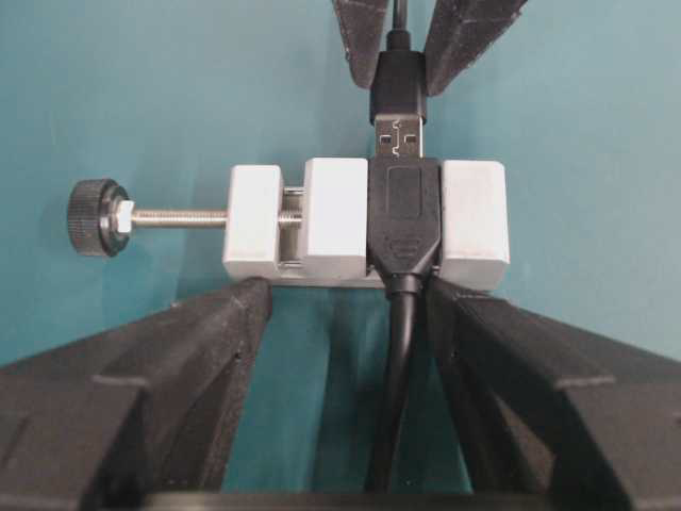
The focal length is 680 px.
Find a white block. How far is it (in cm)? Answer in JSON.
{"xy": [474, 263], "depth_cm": 14.2}
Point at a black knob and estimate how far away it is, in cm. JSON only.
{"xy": [96, 197], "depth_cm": 15.0}
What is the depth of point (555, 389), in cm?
8.3
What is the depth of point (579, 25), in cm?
19.3
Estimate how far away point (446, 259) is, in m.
0.14
